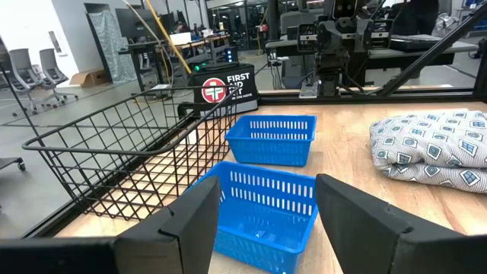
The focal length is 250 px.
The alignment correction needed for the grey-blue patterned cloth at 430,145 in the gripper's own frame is 23.7 cm right and 6.4 cm down.
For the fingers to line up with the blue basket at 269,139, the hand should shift 2.8 cm right.
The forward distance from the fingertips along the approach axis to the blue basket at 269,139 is 27.8 cm.
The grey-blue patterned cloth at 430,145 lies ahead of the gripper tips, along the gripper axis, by 20.9 cm.
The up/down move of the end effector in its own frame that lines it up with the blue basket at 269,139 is 8.1 cm down.
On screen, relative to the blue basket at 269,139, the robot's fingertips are lower.
